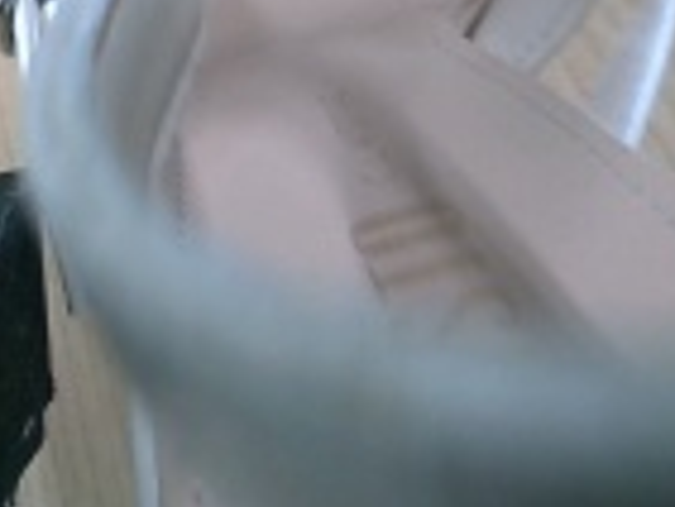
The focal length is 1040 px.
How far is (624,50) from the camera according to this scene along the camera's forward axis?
164 mm

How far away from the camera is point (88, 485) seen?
133 mm

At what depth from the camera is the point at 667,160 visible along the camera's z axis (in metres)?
0.155

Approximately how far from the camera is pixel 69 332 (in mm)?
137

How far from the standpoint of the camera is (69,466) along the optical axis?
0.442 ft
